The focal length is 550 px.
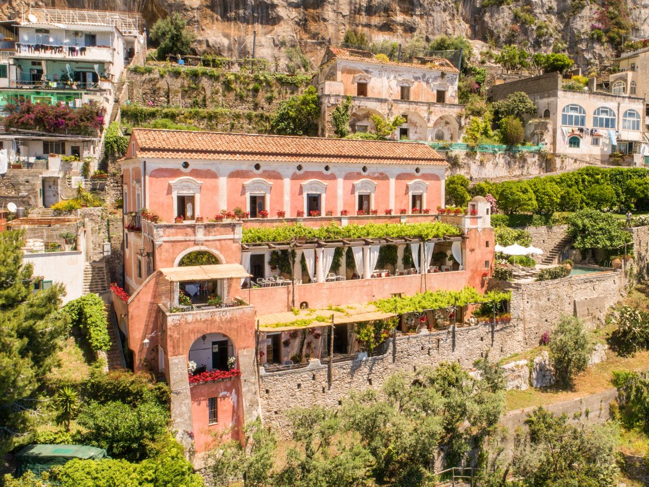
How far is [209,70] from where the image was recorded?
47.6m

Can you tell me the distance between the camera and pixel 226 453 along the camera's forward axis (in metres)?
18.8

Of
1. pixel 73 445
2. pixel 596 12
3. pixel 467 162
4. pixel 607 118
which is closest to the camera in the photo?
pixel 73 445

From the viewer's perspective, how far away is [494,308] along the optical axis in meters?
28.9

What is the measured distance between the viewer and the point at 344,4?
61.6m

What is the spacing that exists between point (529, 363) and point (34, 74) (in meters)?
42.3

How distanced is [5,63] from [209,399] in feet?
116

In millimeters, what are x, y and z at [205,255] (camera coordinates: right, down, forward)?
(-5424, 553, 24901)

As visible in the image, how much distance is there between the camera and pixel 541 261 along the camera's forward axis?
37.9 meters

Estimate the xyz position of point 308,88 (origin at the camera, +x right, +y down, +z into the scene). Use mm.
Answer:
(-1388, -13026, 46002)

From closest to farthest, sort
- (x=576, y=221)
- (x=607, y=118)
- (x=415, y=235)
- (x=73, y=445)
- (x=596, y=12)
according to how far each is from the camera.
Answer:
1. (x=73, y=445)
2. (x=415, y=235)
3. (x=576, y=221)
4. (x=607, y=118)
5. (x=596, y=12)

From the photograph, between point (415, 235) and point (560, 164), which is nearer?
point (415, 235)

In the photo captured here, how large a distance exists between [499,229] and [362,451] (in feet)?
72.1

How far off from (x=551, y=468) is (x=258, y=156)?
19.4 meters

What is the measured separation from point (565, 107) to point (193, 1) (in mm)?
38155

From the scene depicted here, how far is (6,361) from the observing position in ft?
54.7

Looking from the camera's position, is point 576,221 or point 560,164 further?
point 560,164

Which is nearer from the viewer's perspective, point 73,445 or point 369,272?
point 73,445

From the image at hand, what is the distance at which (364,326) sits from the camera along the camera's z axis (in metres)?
24.9

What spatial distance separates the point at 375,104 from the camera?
145ft

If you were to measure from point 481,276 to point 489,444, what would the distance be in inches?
437

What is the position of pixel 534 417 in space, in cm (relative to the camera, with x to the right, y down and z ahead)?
(919, 760, 2392)

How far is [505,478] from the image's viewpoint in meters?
22.9
